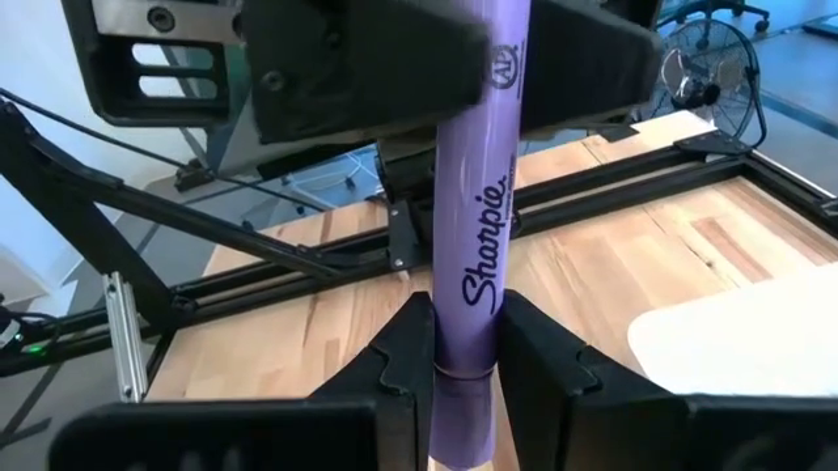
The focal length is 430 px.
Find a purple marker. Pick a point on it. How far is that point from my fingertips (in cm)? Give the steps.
Where the fingertips would meet: pixel (467, 308), depth ≈ 10.9 cm
Purple marker: pixel (478, 136), depth ≈ 7.7 cm
Ahead = object depth − fingertip depth = 7.7 − 10.9 = -3.2 cm
Right of the fingertips ≈ -0.1 cm
Down from the fingertips ≈ -3.7 cm
Total distance = √(ahead² + right² + down²) = √((-3.2)² + (-0.1)² + (-3.7)²) = 4.9 cm
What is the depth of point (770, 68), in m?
2.523
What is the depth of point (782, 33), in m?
2.819
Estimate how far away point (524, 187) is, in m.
0.567
